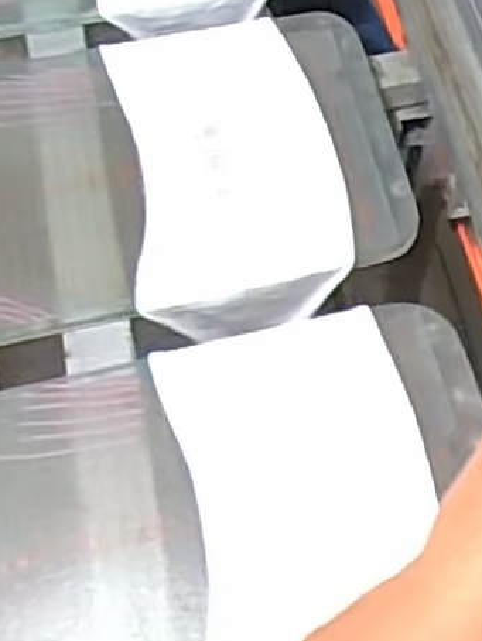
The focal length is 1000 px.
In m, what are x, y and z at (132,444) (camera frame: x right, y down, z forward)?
(-0.058, 0.066, 0.576)

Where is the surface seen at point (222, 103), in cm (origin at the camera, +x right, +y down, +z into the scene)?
(-1.3, -14.6, 67.2)

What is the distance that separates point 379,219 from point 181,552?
0.232m

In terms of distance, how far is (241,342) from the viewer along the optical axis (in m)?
0.611

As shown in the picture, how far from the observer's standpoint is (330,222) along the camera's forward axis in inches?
24.66

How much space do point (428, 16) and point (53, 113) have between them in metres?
0.278

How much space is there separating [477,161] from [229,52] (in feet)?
0.622

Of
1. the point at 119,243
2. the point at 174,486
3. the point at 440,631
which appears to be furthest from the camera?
the point at 119,243

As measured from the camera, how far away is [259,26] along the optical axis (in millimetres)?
695

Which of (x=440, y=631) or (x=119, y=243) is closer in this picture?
(x=440, y=631)

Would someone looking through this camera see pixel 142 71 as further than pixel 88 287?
Yes

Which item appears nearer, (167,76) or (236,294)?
(236,294)

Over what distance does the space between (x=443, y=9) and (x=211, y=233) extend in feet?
0.834

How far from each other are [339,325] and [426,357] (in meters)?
0.056

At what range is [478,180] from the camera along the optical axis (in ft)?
2.089

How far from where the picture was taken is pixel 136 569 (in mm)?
552

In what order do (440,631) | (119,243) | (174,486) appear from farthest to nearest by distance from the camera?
(119,243)
(174,486)
(440,631)

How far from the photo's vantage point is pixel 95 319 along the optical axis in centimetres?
61.6

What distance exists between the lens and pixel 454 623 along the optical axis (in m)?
0.404

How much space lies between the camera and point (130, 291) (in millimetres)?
618

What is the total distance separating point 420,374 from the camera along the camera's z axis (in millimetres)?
587

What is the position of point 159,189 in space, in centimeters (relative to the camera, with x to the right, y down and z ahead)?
(-5.2, -8.3, 64.3)

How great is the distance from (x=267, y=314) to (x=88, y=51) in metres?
0.224
